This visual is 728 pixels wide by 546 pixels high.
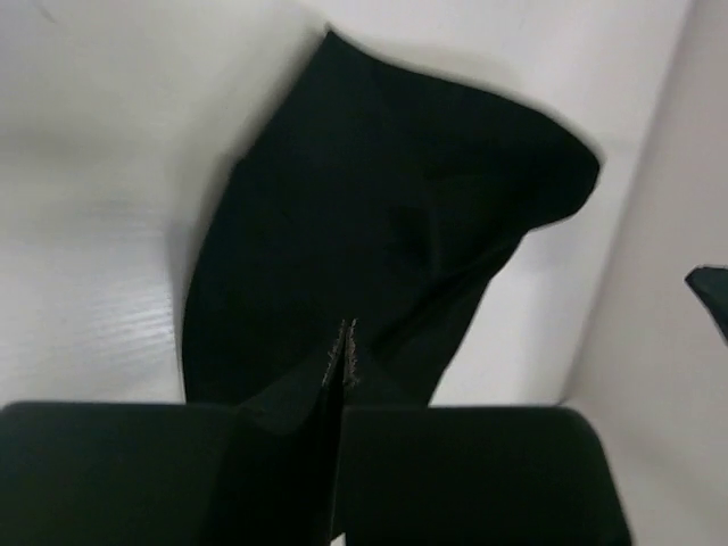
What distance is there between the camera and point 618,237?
707 millimetres

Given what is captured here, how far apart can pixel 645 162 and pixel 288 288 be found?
65.9 cm

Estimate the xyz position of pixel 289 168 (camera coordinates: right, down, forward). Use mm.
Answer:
(-36, -52, 216)

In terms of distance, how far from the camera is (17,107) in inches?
5.41

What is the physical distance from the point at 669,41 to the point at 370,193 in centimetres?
61.4

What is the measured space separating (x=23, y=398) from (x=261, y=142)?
0.454 ft

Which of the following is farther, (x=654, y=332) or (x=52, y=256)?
(x=654, y=332)

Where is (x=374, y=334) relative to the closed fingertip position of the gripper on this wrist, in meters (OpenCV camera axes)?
(0.013, 0.023, 0.156)

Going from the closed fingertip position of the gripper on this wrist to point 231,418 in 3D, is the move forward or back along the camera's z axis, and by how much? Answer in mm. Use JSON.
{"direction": "back", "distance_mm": 114}

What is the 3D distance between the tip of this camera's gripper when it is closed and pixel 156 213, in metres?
0.09

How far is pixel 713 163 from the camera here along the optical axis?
616mm

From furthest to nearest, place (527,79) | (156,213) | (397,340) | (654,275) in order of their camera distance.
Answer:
(654,275), (527,79), (397,340), (156,213)

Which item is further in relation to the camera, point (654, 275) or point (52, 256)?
point (654, 275)

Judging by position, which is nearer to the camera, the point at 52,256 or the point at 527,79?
the point at 52,256

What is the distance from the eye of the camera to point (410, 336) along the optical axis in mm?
330

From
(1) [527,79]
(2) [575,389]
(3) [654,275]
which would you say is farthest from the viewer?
(2) [575,389]

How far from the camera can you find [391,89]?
0.24 metres

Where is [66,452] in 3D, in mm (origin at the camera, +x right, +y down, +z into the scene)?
(-21, 13, 32)

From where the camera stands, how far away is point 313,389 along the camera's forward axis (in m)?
0.09

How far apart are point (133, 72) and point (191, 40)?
26mm

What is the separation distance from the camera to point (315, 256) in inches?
9.71

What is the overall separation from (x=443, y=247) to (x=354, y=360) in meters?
0.22

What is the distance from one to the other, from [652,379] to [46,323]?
31.64 inches

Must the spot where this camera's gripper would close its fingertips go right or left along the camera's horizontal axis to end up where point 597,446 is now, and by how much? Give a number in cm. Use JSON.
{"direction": "right", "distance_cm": 2.3}

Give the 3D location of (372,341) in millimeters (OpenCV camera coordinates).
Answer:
(6, 44, 306)

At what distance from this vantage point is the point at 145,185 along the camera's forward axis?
0.17 metres

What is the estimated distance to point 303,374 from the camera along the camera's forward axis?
9.7 cm
